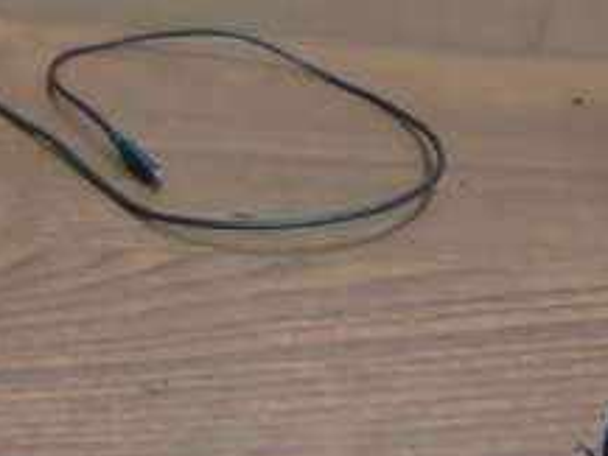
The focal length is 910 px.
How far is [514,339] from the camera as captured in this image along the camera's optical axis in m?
0.398

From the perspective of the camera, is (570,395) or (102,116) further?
(102,116)

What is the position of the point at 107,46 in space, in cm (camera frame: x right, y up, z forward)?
(-12.6, 11.7, 56.8)

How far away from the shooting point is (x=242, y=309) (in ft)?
1.254

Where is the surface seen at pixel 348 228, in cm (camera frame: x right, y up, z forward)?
(2.0, 0.1, 44.5)

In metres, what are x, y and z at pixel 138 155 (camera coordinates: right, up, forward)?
(-0.084, 0.037, 0.450)

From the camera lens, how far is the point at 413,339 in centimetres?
38.6

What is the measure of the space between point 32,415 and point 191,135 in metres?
0.213

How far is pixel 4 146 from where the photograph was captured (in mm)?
451

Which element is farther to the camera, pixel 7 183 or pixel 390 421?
pixel 7 183

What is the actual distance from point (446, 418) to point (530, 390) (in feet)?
0.134

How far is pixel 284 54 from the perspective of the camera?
0.597m

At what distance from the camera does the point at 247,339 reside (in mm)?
367

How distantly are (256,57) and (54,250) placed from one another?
0.799 feet

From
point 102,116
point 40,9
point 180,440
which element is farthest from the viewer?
point 40,9

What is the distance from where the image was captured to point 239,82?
55.2 cm

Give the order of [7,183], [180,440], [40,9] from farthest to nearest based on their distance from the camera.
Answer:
[40,9] → [7,183] → [180,440]

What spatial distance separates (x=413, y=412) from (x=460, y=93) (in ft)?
0.946

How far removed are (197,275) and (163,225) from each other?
1.54 inches

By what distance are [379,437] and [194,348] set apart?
0.251 ft

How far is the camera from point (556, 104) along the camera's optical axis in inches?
23.62

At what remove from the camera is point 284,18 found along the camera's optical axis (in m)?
0.624
